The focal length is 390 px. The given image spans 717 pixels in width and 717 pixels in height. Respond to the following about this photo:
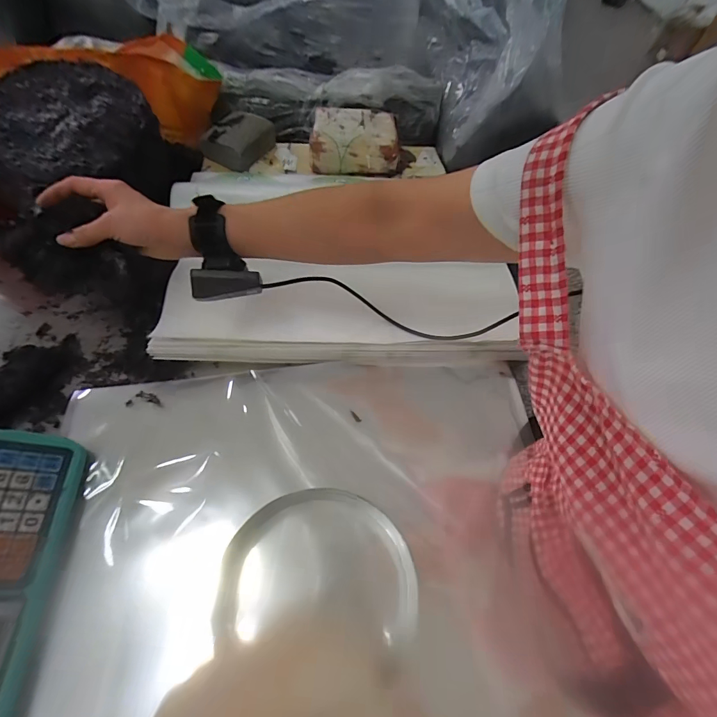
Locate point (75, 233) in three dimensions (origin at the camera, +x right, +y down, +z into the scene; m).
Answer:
(-0.279, -0.124, 0.385)

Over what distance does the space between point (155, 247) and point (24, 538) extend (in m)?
0.290

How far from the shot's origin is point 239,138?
638mm

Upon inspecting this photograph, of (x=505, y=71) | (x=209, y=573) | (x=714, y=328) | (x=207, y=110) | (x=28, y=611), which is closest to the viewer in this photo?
(x=714, y=328)

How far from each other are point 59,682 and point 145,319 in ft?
1.239

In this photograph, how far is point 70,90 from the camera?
495 mm

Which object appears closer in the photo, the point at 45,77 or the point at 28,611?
the point at 28,611

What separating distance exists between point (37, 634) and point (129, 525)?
99 mm

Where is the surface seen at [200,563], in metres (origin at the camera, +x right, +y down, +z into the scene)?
(-0.165, 0.213, 0.405)

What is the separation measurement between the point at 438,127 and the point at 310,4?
37.4 cm

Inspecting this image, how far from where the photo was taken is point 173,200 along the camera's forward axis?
54.8cm

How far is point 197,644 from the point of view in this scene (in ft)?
1.219

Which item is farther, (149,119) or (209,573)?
(149,119)

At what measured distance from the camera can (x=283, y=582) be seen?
0.435 meters

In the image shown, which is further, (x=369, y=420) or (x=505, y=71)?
(x=505, y=71)

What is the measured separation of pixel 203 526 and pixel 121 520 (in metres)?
0.079

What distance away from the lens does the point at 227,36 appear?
0.879m

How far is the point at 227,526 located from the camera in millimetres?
432

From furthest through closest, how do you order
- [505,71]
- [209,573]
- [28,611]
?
[505,71] > [209,573] > [28,611]

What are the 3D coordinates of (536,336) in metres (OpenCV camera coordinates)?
(0.114, -0.014, 0.248)

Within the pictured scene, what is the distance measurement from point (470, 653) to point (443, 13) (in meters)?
1.209

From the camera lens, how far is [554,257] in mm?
236

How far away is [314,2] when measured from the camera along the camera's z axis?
2.524ft
